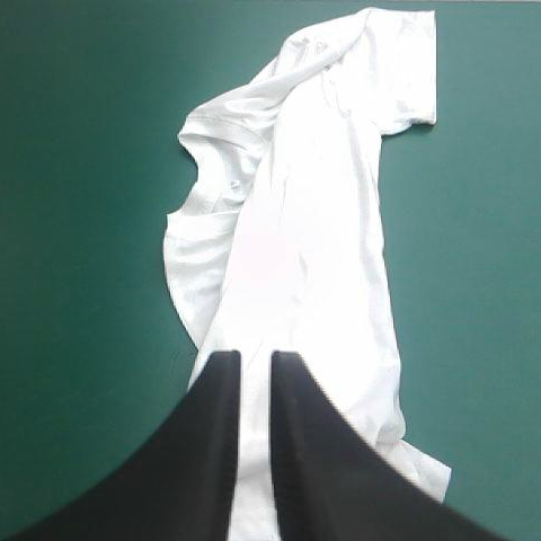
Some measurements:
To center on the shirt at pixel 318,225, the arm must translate right.
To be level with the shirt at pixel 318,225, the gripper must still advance 14.9 inches.
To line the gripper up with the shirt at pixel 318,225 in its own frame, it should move 2.4 inches to the right and 3.6 inches down.
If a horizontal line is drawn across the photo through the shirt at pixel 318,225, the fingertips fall below it.
